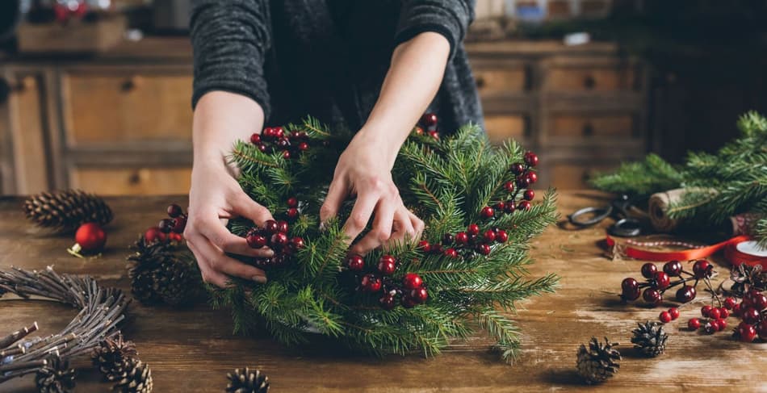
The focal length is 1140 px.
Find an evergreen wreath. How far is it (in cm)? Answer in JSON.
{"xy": [404, 273], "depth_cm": 114.2}
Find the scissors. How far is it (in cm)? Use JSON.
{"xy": [609, 211], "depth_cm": 151.8}
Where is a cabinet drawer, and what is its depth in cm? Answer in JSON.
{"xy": [127, 106], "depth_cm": 292.6}
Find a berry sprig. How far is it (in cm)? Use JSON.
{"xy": [666, 282], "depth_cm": 123.9}
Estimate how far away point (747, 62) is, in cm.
281.0
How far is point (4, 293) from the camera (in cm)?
126.8
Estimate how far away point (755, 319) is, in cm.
116.1
